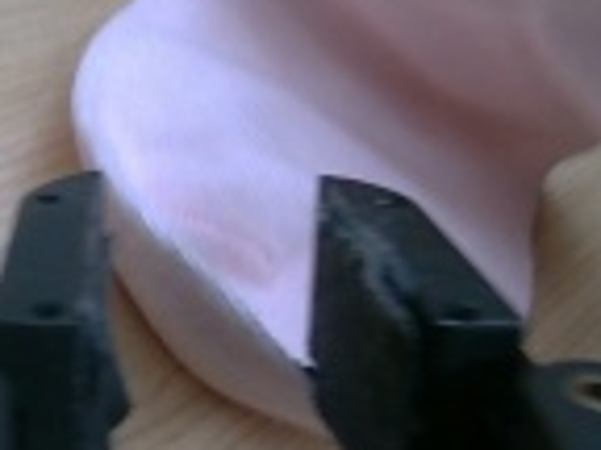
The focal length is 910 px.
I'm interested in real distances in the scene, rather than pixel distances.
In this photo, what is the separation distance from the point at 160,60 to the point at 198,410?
0.177 feet

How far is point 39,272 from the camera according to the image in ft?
0.253

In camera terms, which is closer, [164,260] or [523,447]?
[523,447]

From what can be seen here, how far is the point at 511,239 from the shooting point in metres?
0.171

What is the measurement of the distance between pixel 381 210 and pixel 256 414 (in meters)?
0.040

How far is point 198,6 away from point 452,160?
0.165ft

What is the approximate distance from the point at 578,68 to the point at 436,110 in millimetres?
23

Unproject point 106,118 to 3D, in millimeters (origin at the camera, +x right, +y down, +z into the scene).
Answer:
(-26, -14, 120)

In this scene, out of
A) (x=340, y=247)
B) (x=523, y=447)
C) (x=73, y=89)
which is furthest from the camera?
(x=73, y=89)

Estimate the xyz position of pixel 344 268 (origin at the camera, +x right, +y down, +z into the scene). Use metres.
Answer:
(0.004, 0.004, 0.091)

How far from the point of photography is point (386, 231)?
9.2 centimetres

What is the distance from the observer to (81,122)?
12.5cm

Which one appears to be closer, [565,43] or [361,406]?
[361,406]

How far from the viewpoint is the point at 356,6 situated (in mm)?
147

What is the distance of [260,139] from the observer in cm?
13.8

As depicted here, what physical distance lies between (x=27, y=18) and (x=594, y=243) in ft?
0.380

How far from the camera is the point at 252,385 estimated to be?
4.39 inches

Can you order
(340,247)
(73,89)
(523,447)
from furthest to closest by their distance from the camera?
(73,89)
(340,247)
(523,447)

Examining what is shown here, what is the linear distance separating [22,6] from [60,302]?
0.084 m

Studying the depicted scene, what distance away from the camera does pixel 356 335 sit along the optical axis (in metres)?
0.088

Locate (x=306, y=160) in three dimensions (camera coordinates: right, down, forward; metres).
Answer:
(0.000, -0.010, 0.143)

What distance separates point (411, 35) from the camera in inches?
5.91
